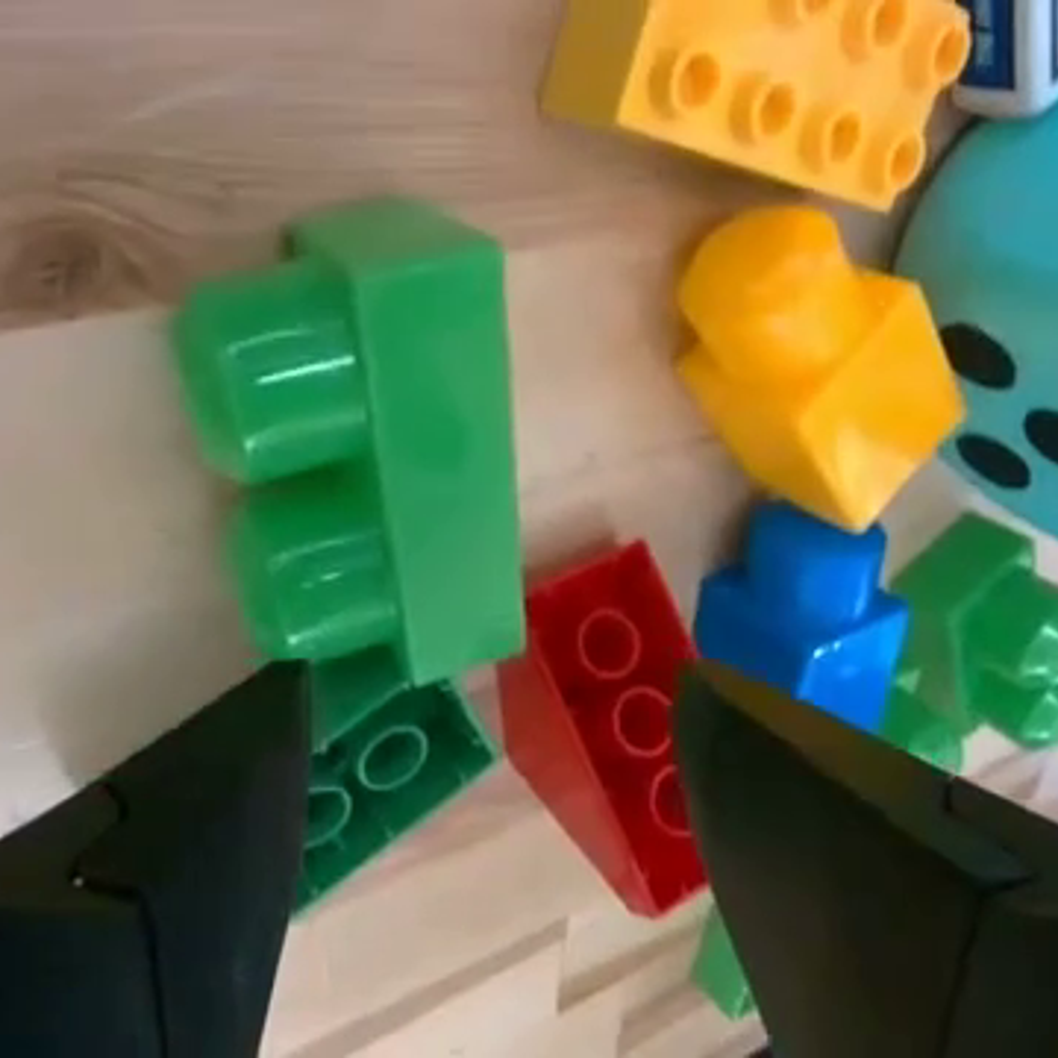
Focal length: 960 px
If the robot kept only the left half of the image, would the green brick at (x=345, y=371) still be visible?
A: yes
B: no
A
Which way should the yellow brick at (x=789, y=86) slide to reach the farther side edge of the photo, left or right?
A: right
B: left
B
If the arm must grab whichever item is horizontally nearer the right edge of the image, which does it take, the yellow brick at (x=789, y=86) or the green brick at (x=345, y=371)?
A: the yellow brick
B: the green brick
A
